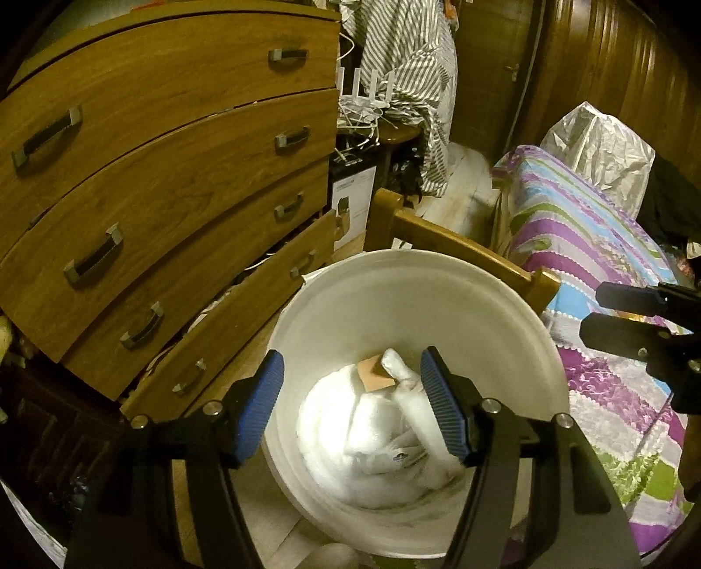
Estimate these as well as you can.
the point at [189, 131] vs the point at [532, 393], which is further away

point at [189, 131]

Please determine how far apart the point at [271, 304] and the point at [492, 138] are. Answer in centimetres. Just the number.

242.7

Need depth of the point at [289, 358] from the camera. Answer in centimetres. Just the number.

20.7

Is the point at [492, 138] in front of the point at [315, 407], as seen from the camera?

No

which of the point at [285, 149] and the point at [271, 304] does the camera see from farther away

point at [271, 304]

